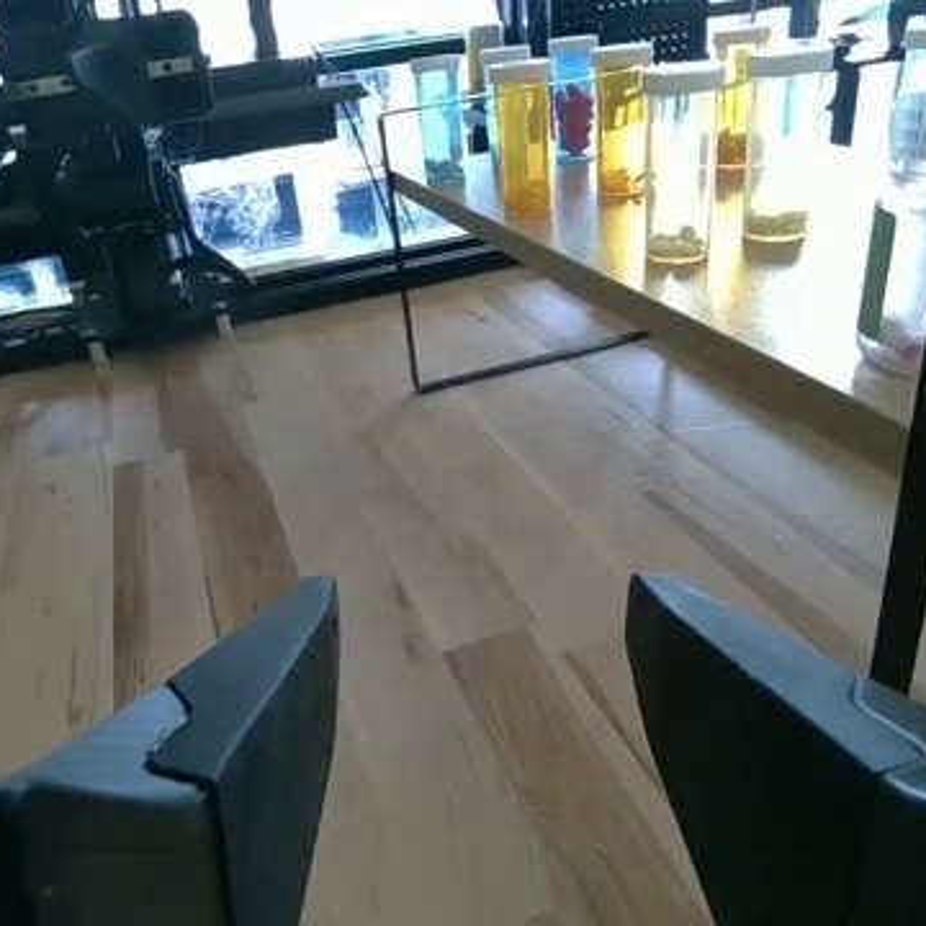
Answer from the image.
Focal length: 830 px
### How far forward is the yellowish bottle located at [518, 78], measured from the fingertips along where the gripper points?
27.4 centimetres

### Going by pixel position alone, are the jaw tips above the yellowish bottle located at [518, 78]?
no

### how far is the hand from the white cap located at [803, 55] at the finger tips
24.4 centimetres

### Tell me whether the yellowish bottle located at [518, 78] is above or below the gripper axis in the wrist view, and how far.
8.4 centimetres up

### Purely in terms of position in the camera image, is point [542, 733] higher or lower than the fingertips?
lower

